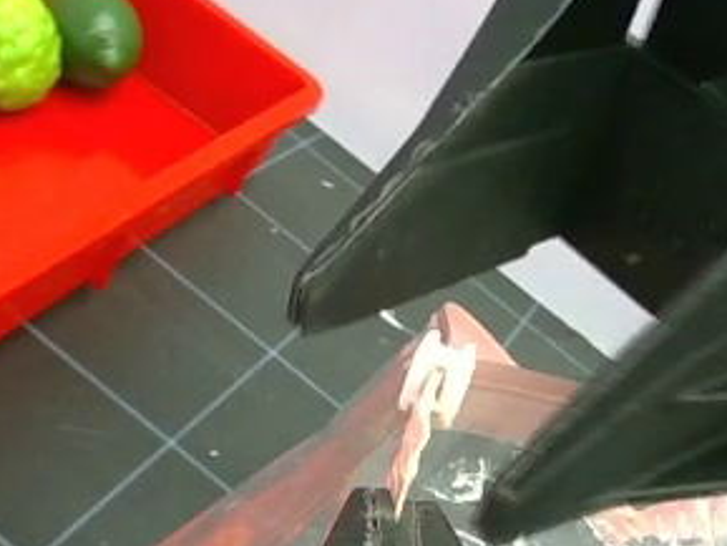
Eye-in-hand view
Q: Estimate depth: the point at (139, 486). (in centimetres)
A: 48.4 centimetres.
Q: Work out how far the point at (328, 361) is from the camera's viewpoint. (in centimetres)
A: 61.5 centimetres.
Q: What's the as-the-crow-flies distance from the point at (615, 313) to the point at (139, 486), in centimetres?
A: 44.4 centimetres.
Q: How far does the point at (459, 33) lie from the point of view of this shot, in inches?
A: 31.2 inches.
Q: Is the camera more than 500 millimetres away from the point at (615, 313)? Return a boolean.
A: True
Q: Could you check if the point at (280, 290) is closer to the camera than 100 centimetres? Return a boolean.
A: True
